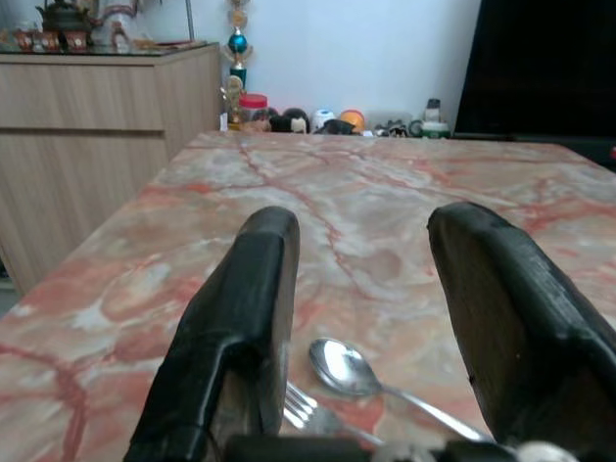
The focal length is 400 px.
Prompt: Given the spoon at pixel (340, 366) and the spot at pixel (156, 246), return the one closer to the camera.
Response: the spoon at pixel (340, 366)

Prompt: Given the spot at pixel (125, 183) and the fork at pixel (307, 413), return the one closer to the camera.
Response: the fork at pixel (307, 413)

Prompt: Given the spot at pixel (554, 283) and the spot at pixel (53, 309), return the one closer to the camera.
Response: the spot at pixel (554, 283)

